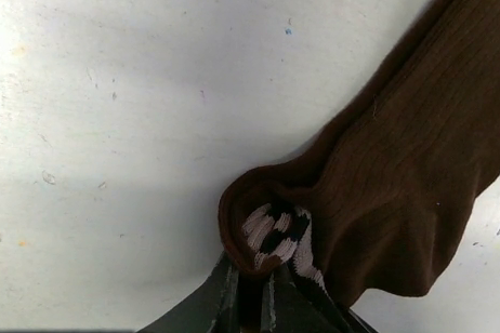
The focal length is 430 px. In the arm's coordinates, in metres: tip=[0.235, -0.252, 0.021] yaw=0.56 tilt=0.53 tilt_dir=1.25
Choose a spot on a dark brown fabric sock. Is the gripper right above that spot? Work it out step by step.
Dark brown fabric sock: at (390, 180)
Spot straight below the gripper: (243, 238)
Gap right in the picture ≈ 0.054 m
Gap up in the picture ≈ 0.019 m
Picture right, in the arm's axes = (cos(yaw), sin(yaw)) = (cos(0.56), sin(0.56)) = (0.847, 0.531)
Picture up, in the arm's axes = (-sin(yaw), cos(yaw)) = (-0.531, 0.847)
Move = gap right × picture right + gap up × picture up = 0.054 × (0.847, 0.531) + 0.019 × (-0.531, 0.847) = (0.036, 0.045) m
Target = tip + move = (0.235, -0.252) + (0.036, 0.045) = (0.271, -0.207) m
Distance to move = √(0.036² + 0.045²) = 0.058 m
Lined up (within 0.02 m)? 0.058 ≥ 0.02, so no
